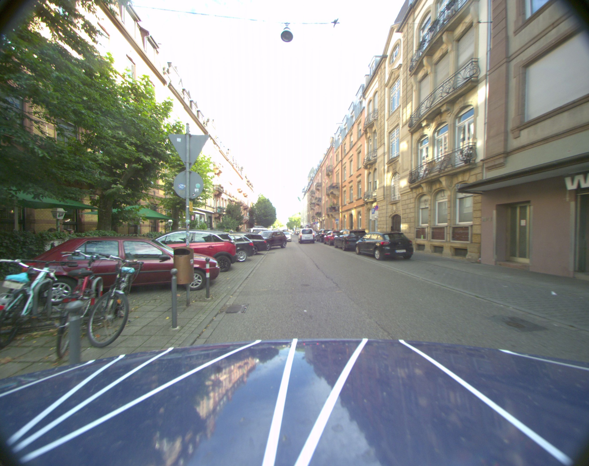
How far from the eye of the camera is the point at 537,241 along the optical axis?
21.9 ft

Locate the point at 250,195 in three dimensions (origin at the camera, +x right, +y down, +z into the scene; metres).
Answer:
(-15.12, -13.13, 68.84)

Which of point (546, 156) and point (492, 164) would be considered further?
point (492, 164)

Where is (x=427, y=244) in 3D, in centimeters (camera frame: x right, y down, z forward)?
(762, 54, 1194)

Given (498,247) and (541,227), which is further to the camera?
(498,247)

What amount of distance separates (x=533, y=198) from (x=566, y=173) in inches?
63.7

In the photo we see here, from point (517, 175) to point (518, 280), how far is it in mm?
3170

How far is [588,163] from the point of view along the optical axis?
485cm

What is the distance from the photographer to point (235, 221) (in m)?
34.6

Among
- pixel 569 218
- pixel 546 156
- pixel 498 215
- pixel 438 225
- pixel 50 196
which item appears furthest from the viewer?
pixel 438 225

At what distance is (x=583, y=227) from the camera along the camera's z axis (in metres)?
5.78

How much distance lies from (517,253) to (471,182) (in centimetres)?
340

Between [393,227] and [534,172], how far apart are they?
1103 cm

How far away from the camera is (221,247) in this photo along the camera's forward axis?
25.5ft

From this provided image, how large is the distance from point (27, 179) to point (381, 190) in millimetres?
18617

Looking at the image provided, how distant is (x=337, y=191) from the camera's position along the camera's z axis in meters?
30.9

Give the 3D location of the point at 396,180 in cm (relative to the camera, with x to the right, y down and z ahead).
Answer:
(779, -421, 1603)

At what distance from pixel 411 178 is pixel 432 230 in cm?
358

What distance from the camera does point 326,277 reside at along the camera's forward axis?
747 cm

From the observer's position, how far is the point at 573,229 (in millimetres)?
5781

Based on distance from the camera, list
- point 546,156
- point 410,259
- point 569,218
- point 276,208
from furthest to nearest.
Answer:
point 276,208 > point 410,259 > point 546,156 > point 569,218

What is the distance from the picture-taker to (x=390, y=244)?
9796 millimetres
